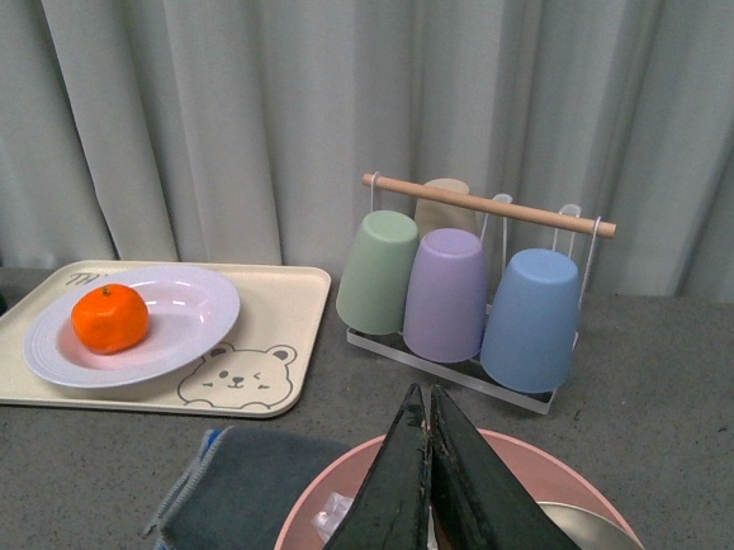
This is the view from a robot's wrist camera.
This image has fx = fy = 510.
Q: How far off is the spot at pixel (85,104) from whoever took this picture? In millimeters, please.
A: 581 mm
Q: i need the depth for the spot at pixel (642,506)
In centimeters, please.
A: 39.4 cm
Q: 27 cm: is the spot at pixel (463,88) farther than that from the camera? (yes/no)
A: Yes
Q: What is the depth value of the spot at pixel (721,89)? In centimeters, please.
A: 53.4 cm
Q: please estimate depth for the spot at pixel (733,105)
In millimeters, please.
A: 536 mm
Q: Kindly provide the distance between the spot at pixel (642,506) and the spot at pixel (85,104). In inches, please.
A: 27.1 in
